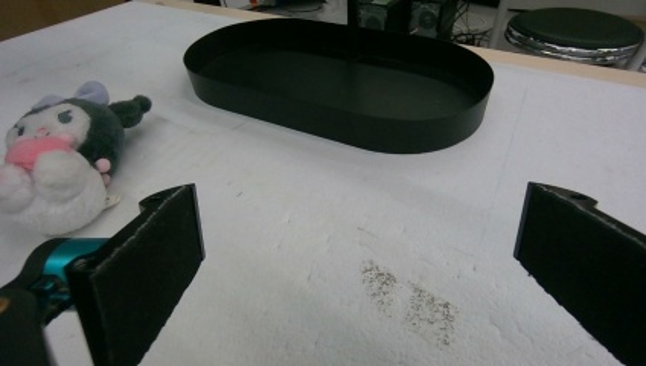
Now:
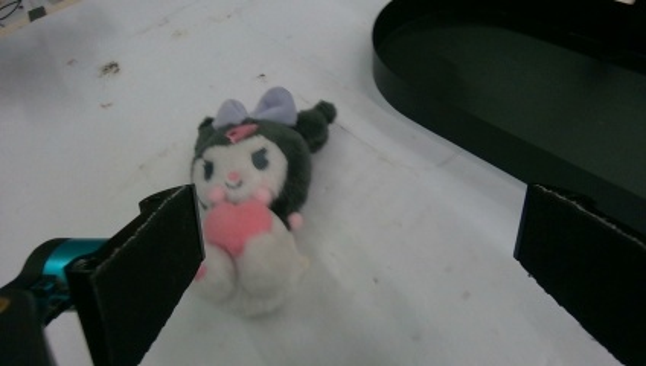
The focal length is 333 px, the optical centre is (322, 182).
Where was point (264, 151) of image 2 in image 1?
[69, 112]
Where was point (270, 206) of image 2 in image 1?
[76, 148]
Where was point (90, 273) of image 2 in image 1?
on the gripper
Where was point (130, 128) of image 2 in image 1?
out of view
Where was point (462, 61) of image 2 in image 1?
[260, 72]
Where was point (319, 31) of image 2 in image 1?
[155, 67]
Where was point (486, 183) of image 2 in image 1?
[265, 133]
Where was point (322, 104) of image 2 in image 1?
[137, 97]
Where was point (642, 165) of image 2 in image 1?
[363, 109]
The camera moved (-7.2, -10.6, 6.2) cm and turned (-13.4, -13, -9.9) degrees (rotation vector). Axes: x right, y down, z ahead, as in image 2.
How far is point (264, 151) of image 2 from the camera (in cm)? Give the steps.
Same point in image 1: (69, 112)
Lens distortion: small
Without the rotation = (69, 112) rotated by (13.4, 13, 9.9) degrees = (177, 5)
Parallax in y = 5 - 151 = -146 px
Pixels from centre = 5 - 182 = -177 px
Depth = (focal length * move down - pixels from centre * move ahead) / parallax = (333 * (-10.6) - (-177) * 6.2) / (-146) = (-3529.8 - (-1097.4)) / (-146) = -2432.4 / (-146) = 16.7 cm
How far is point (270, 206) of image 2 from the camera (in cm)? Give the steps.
Same point in image 1: (76, 148)
Lens distortion: small
Without the rotation = (76, 148) rotated by (13.4, 13, 9.9) degrees = (181, 42)
Parallax in y = 42 - 206 = -164 px
Pixels from centre = 42 - 182 = -140 px
Depth = (focal length * move down - pixels from centre * move ahead) / parallax = (333 * (-10.6) - (-140) * 6.2) / (-164) = (-3529.8 - (-868)) / (-164) = -2661.8 / (-164) = 16.2 cm
